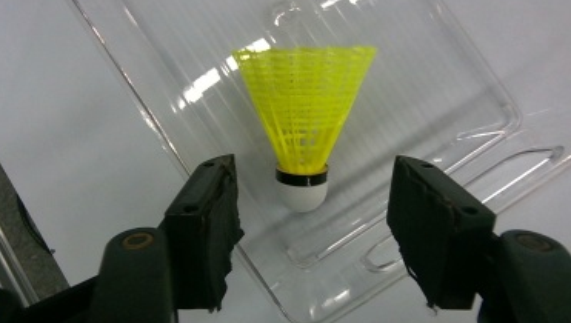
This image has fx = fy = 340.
Q: What's the depth of the yellow plastic shuttlecock at (307, 117) in this frame (cm)? Round it. Number only.
A: 16
Q: What's the depth of the spot at (293, 122) in this frame (cm)? Round it. Number only.
A: 16
Q: What's the depth of the spot at (382, 23) in this frame (cm)? Round it. Number only.
A: 19
Q: What's the depth of the spot at (323, 91) in this frame (cm)? Round it. Number only.
A: 15
Q: What's the depth of the spot at (359, 269) in this frame (cm)? Round it. Number only.
A: 19
Q: What's the depth of the spot at (534, 265) in this frame (cm)? Round it. Number only.
A: 6
